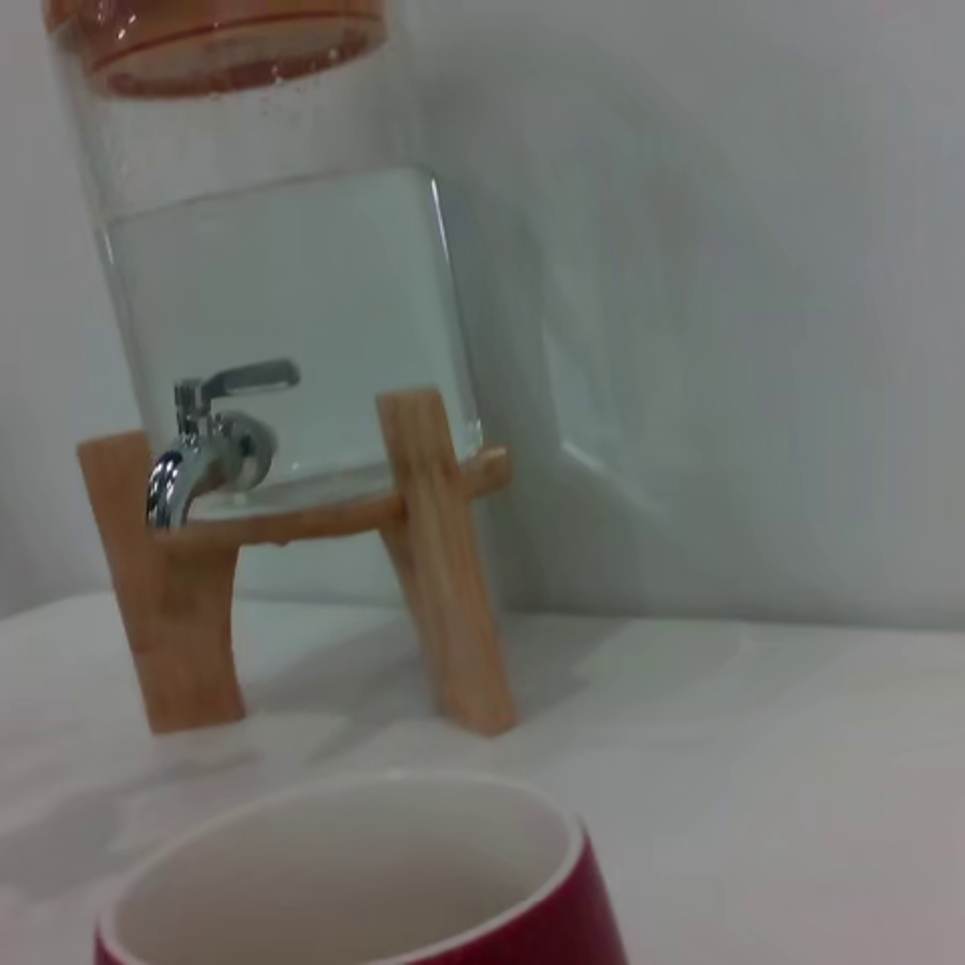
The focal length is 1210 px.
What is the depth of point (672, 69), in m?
0.530
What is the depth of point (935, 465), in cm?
50.6
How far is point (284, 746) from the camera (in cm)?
53.6
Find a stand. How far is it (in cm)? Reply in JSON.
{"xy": [441, 586], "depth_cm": 49.3}
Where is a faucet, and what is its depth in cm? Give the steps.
Location: (210, 431)
Edges: (180, 432), (271, 457)
Size in the image = sqrt((271 - 180)^2 + (457 - 432)^2) = 94 px
Real size ≈ 4.0 cm
Depth = focal length * real size / size in the image = 1210 * 4.0 / 94 = 51.5 cm
